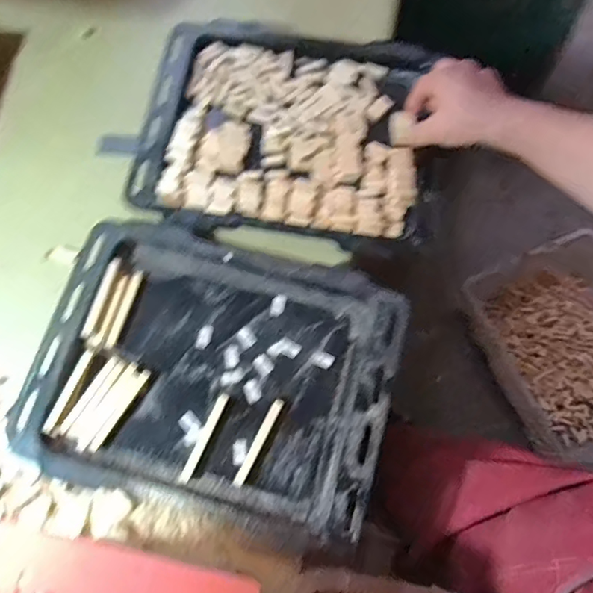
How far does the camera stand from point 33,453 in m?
0.481

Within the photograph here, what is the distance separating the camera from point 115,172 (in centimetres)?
58.2

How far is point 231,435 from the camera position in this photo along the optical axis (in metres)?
0.500

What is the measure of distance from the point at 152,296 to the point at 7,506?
243 millimetres

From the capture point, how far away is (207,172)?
576 millimetres

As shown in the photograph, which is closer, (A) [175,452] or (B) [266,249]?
(A) [175,452]

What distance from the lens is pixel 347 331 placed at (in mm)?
525

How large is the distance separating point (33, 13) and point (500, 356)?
1.086 meters

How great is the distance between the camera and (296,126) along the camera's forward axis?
1.952 ft

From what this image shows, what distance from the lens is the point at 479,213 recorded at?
1.162m

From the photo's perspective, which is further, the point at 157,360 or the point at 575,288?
the point at 575,288

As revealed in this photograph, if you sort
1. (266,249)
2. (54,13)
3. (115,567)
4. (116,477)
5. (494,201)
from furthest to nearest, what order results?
(494,201) → (54,13) → (266,249) → (116,477) → (115,567)

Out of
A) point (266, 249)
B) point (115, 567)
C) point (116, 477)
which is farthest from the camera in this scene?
point (266, 249)

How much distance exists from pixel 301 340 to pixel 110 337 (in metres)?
0.200

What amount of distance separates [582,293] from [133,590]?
115.9 centimetres

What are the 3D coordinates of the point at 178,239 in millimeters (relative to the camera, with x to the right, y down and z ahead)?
(-130, -63, 550)

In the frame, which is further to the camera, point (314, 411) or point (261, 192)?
point (261, 192)

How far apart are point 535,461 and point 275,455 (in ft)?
0.942

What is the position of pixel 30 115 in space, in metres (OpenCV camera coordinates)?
(-0.324, -0.221, 0.608)

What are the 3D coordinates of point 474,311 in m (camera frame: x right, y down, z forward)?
(0.410, 0.034, 1.150)

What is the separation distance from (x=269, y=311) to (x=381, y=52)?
34.3cm

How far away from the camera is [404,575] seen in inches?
20.76

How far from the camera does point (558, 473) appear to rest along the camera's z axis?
0.491 meters
